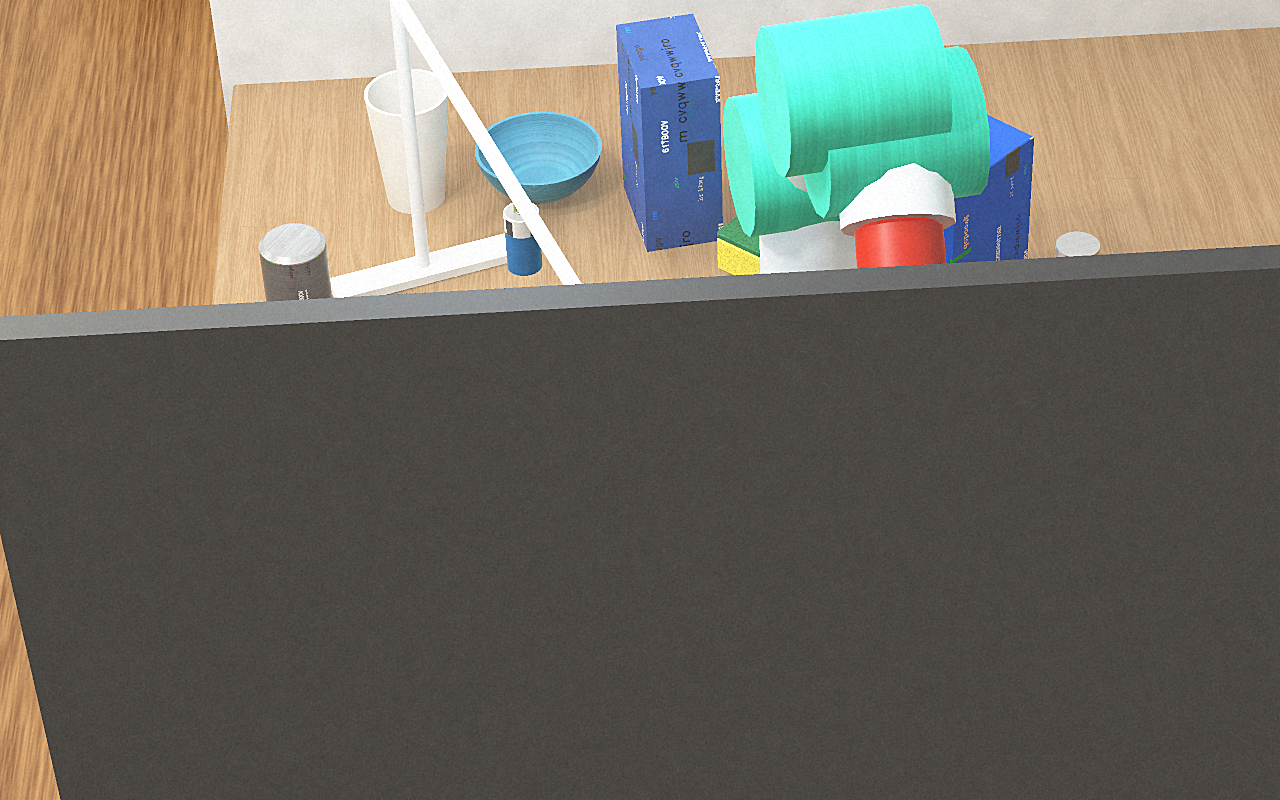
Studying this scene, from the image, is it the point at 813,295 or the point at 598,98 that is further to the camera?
the point at 598,98

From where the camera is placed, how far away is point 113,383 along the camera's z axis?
63.71 inches

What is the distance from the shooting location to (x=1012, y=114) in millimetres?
2766

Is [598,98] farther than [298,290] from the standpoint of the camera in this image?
Yes

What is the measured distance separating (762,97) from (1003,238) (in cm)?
33.8

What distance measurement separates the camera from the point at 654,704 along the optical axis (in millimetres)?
1790

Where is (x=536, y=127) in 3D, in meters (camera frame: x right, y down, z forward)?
(-0.092, -0.241, 2.725)

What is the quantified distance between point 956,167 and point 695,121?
0.399m

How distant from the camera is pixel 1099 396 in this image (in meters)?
1.656

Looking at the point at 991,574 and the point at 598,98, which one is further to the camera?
the point at 598,98

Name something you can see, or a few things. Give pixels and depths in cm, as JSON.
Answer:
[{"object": "cup", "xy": [393, 136], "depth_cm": 262.0}, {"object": "bowl", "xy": [544, 154], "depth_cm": 272.7}]

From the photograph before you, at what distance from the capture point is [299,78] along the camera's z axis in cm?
284.5

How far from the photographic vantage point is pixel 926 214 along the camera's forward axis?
219.4 cm

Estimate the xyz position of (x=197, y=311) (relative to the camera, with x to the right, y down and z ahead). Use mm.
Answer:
(-231, -46, 1609)

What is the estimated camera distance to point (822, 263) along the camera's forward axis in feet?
7.886

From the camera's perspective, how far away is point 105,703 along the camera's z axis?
5.802 feet

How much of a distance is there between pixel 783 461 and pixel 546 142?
1.097 metres

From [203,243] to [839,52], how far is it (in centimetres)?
214.7
